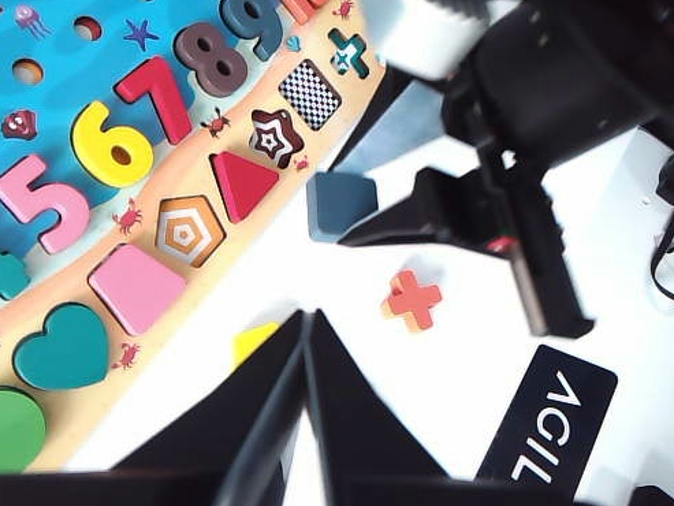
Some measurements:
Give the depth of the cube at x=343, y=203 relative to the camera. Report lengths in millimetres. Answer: Approx. 237 mm.
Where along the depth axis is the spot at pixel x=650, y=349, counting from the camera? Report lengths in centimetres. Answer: Approx. 46.4 cm.
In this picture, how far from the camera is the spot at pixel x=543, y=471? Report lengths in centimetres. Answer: Approx. 39.3 cm.
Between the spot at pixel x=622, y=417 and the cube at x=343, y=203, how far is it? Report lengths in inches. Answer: Approx. 12.0 in.
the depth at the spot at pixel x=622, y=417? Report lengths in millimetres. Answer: Approx. 432 mm.
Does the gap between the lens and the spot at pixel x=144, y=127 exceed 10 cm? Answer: Yep.
